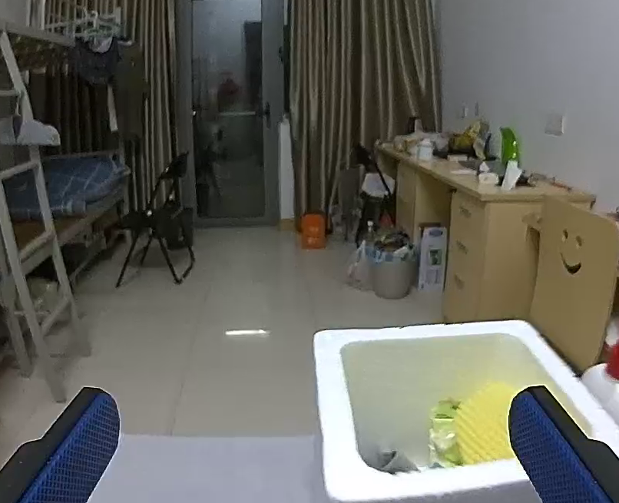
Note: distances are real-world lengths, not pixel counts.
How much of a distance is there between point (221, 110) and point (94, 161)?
3.633 ft

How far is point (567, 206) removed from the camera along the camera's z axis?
1130 millimetres

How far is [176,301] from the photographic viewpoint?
2.53 metres

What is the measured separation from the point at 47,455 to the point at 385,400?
12.26 inches

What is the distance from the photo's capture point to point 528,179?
207.4 cm

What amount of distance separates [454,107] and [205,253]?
210.6 centimetres

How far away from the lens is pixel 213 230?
3.83 m

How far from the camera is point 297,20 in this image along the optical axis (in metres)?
3.34

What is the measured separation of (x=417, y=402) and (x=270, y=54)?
3655 mm

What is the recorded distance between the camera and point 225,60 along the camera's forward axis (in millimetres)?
3564

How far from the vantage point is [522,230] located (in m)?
1.74

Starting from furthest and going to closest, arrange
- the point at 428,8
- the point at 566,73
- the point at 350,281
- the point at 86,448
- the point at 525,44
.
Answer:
the point at 428,8 → the point at 350,281 → the point at 525,44 → the point at 566,73 → the point at 86,448

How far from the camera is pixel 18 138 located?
158.2 centimetres

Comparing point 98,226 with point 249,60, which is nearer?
point 98,226

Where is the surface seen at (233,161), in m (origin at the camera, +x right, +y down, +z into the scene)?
(-0.623, -0.739, 3.822)

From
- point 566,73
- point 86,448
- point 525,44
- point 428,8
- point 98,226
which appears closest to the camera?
point 86,448

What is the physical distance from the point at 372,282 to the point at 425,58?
200.4cm

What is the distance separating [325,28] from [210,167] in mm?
1467

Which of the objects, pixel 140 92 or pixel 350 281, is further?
pixel 140 92

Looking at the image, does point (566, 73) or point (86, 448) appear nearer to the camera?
point (86, 448)

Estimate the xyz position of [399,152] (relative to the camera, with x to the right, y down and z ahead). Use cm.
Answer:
(57.3, -62.9, 292.6)

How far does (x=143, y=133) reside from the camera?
344.5 cm

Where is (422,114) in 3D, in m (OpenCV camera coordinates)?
(0.904, -1.098, 3.597)
